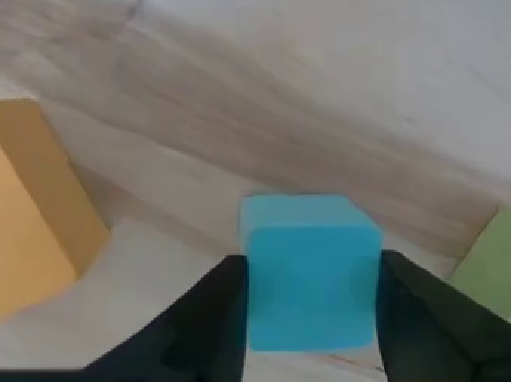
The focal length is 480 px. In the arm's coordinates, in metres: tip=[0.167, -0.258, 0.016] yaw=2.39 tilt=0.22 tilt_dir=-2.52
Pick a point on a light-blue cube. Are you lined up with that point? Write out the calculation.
Light-blue cube: at (310, 237)
Going straight down, the gripper lands at: (307, 276)
Gap right in the picture ≈ -0.002 m
Gap up in the picture ≈ 0.012 m
Picture right, in the arm's axes = (cos(yaw), sin(yaw)) = (cos(2.39), sin(2.39)) = (-0.731, 0.683)
Picture up, in the arm's axes = (-sin(yaw), cos(yaw)) = (-0.683, -0.731)
Move = gap right * picture right + gap up * picture up = -0.002 * (-0.731, 0.683) + 0.012 * (-0.683, -0.731) = (-0.007, -0.010) m
New position = tip + move = (0.167, -0.258) + (-0.007, -0.010) = (0.160, -0.268) m
Distance to move = sqrt((-0.007)^2 + (-0.010)^2) = 0.012 m
Lined up (within 0.02 m)? 0.012 < 0.02, so yes
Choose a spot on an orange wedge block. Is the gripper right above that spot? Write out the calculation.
Orange wedge block: at (27, 233)
Going straight down, the gripper lands at: (307, 276)
Gap right in the picture ≈ -0.060 m
Gap up in the picture ≈ 0.011 m
Picture right, in the arm's axes = (cos(yaw), sin(yaw)) = (cos(2.39), sin(2.39)) = (-0.731, 0.683)
Picture up, in the arm's axes = (-sin(yaw), cos(yaw)) = (-0.683, -0.731)
Move = gap right * picture right + gap up * picture up = -0.060 * (-0.731, 0.683) + 0.011 * (-0.683, -0.731) = (0.036, -0.049) m
New position = tip + move = (0.167, -0.258) + (0.036, -0.049) = (0.203, -0.307) m
Distance to move = sqrt(0.036^2 + (-0.049)^2) = 0.061 m
Lined up (within 0.02 m)? 0.061 >= 0.02, so no
